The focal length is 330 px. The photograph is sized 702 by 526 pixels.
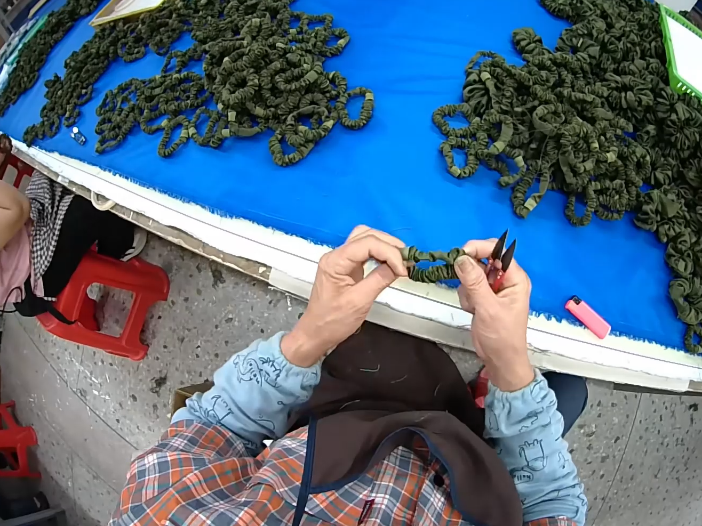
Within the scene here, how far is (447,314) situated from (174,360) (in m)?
1.224

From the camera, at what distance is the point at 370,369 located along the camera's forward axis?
0.520 meters

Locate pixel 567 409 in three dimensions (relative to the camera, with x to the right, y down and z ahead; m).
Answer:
(0.413, 0.301, 0.495)

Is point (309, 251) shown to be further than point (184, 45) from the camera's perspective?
No

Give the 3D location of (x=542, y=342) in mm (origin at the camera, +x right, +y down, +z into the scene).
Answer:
(236, 104, 352)

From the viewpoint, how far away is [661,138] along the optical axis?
372 millimetres

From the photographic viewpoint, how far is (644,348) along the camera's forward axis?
330mm

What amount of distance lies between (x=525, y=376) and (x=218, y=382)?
319mm

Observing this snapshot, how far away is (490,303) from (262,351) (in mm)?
219

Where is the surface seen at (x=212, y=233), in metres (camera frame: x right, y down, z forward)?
(-0.191, -0.037, 0.422)

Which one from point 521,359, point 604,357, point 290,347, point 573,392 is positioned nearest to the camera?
point 521,359

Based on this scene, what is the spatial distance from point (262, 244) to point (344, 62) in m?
0.346

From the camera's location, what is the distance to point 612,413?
0.979m

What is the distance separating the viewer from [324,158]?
44.0 centimetres

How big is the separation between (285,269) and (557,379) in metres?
0.499

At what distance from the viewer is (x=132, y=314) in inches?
42.37

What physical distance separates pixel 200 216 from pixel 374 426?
35.4 cm

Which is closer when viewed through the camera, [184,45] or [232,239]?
[232,239]

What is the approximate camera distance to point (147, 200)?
0.446m

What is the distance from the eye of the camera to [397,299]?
377 millimetres

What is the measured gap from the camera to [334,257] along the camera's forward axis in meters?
0.285

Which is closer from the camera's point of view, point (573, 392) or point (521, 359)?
point (521, 359)

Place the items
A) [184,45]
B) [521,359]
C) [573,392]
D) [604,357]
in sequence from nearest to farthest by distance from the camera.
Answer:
[521,359] → [604,357] → [573,392] → [184,45]
